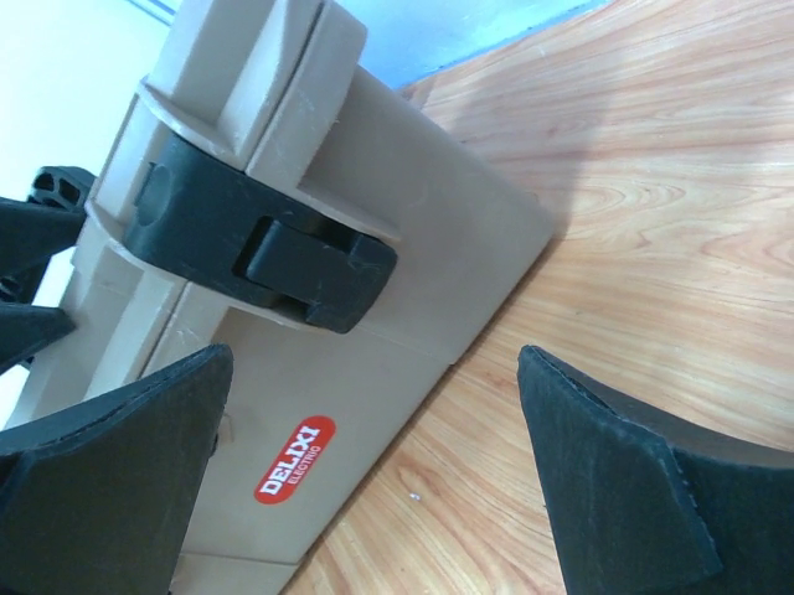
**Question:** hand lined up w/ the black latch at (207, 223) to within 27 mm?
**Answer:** No

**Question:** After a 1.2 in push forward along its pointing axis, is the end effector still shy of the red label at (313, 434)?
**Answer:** Yes

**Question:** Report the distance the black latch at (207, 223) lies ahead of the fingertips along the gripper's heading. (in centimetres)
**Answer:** 5.9

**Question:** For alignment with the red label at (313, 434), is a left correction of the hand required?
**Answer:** Yes

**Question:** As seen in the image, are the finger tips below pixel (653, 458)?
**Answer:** No

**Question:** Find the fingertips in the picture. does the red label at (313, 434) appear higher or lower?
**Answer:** Lower

